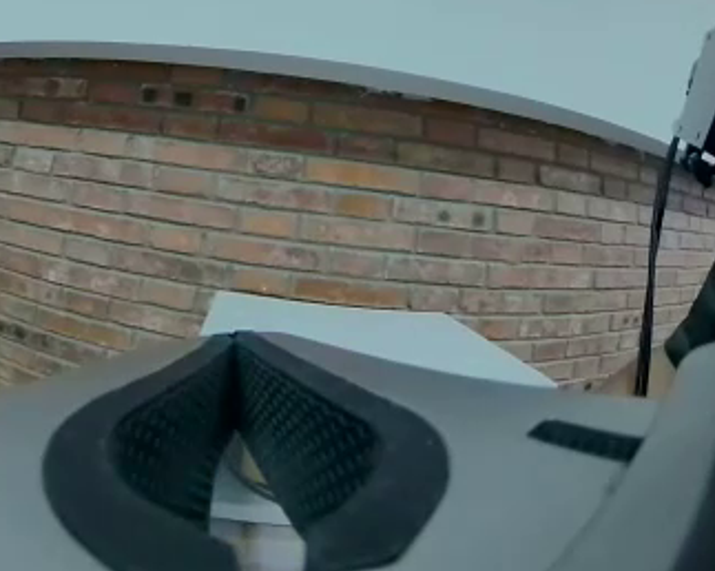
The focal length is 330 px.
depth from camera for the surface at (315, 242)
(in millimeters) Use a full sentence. The depth of the surface at (315, 242) is 667 mm.
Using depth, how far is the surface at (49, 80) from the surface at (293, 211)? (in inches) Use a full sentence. The distance of the surface at (49, 80) from the surface at (293, 211) is about 25 in.
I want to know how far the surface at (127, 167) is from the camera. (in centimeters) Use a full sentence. The distance between the lens and the surface at (127, 167) is 52 cm.
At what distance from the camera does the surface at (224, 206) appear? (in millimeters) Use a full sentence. The range from the camera to the surface at (224, 206) is 598 mm.
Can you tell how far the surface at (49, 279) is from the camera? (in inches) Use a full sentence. The estimated depth of the surface at (49, 279) from the camera is 21 in.
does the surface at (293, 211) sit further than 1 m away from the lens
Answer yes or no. no
